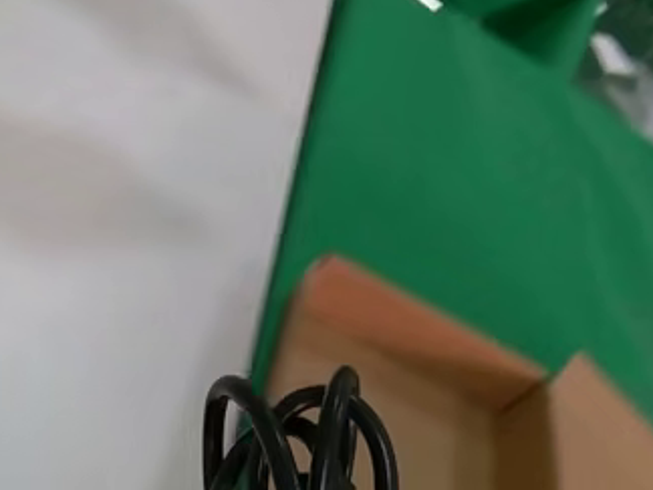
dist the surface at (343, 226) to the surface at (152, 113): 16.2 cm
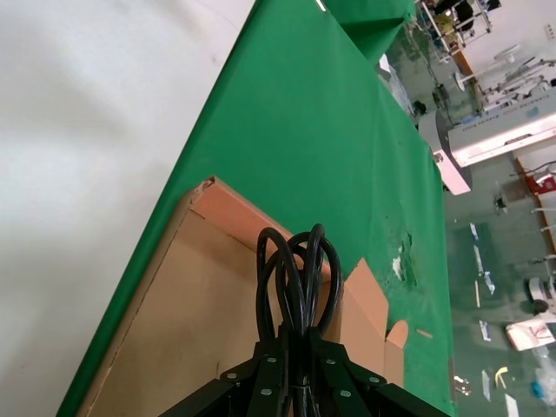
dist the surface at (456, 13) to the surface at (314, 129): 545.3 cm
